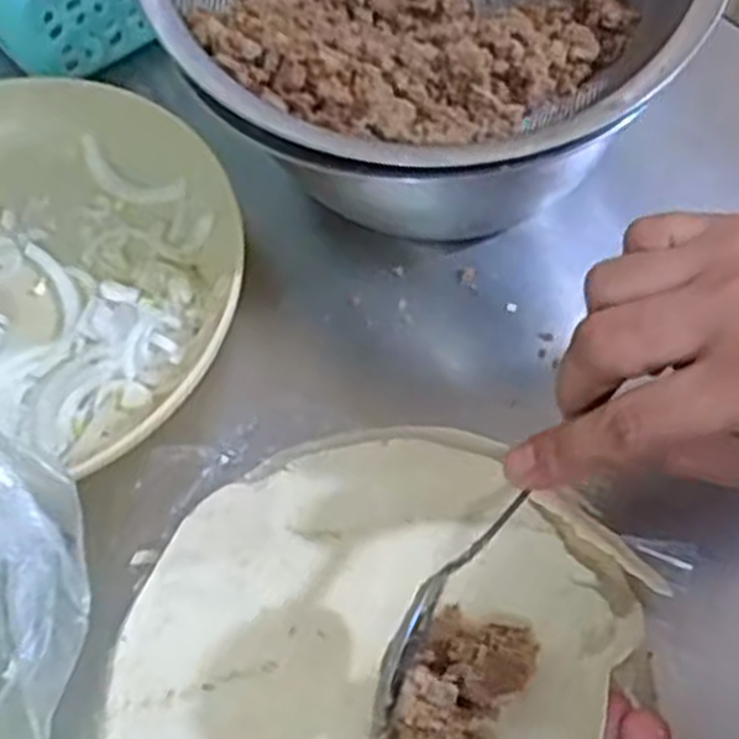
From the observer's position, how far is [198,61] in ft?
1.100

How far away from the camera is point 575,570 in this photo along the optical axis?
31.0cm

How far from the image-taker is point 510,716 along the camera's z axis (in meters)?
0.292

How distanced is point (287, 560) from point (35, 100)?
238mm

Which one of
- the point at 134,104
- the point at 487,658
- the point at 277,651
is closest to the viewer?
the point at 487,658

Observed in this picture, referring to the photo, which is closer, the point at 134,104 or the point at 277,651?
the point at 277,651

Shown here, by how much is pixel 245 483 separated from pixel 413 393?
118mm

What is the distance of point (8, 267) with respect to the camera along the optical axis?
415 millimetres

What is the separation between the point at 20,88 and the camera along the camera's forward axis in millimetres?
437

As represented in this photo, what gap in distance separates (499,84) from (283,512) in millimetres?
175

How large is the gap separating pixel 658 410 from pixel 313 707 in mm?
151

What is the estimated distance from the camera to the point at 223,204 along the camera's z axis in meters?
0.408

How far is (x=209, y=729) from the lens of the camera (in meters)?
0.309

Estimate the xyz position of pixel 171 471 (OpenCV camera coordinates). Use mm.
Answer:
(-73, 40, 367)

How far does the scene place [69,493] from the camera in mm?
223

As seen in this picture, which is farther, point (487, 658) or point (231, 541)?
point (231, 541)

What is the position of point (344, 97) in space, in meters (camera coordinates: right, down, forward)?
(-0.007, -0.094, 0.344)

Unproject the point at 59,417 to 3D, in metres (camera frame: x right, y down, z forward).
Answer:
(-0.113, 0.019, 0.368)

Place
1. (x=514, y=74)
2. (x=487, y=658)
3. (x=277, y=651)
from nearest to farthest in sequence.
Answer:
(x=487, y=658), (x=277, y=651), (x=514, y=74)

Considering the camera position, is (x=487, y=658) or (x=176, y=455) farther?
(x=176, y=455)

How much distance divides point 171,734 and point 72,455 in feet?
0.360

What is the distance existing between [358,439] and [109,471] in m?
0.093

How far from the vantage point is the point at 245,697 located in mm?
313
